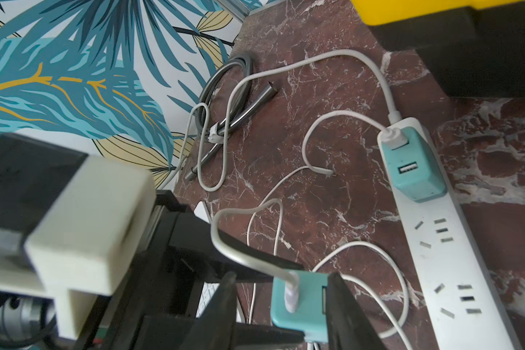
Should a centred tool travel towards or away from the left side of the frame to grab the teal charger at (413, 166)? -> away from
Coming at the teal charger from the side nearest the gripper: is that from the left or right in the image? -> left
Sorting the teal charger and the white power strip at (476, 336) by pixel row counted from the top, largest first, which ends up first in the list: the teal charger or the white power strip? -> the white power strip
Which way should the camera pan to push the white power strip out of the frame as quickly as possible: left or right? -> left
